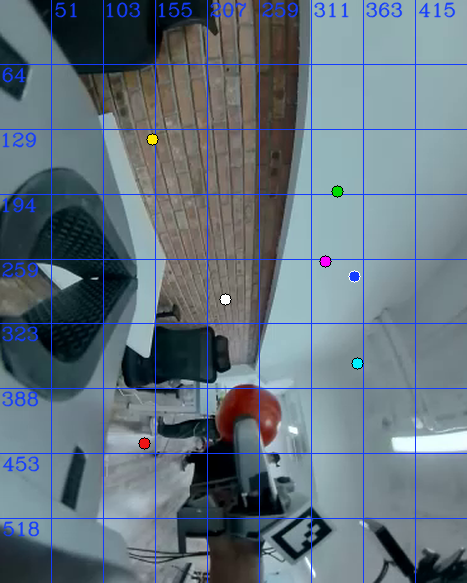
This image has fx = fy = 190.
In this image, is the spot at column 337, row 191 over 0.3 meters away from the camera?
Yep.
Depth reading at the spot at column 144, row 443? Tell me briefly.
I'd estimate 1.84 meters.
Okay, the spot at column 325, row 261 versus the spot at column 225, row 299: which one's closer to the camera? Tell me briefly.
Looks like the spot at column 325, row 261.
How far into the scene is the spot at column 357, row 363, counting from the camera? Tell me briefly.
It's about 2.96 meters away.
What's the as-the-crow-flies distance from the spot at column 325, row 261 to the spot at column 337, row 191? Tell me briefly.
Around 0.46 meters, point to point.
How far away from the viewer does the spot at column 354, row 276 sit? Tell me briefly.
Approximately 1.27 meters.
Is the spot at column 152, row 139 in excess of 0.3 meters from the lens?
Yep.
